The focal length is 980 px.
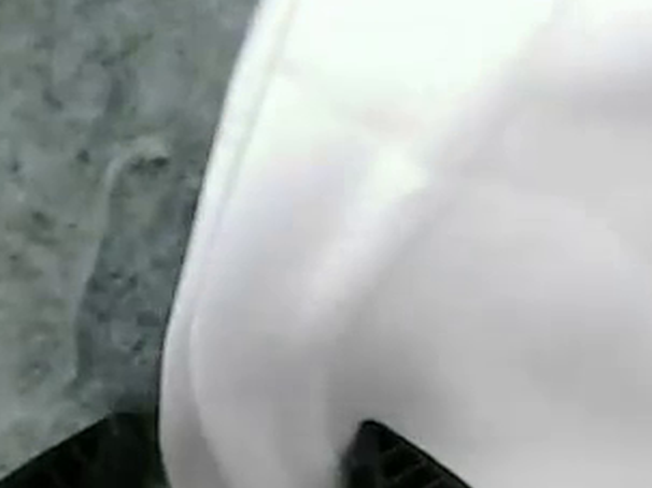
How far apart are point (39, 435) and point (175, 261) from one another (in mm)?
31

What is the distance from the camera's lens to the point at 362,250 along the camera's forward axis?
4.19 inches

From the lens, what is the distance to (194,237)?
0.356 feet

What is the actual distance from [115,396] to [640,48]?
6.9cm

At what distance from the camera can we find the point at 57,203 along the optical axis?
10.8cm

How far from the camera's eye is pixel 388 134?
0.335 ft

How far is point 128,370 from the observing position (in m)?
0.12

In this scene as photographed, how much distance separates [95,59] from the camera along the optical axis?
0.335 ft

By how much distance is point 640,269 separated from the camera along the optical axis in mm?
111

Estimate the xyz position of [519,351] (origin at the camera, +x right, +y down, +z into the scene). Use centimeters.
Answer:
(2.2, 1.2, 11.4)

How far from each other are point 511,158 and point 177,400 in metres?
0.05

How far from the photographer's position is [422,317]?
0.365 feet

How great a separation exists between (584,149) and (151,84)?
45 mm

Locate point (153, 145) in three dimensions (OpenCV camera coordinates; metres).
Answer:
(-0.019, -0.011, 0.106)

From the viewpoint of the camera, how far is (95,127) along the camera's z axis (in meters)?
0.10

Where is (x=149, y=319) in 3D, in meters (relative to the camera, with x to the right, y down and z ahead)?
(-0.021, 0.009, 0.114)

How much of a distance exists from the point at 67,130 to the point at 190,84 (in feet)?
0.05
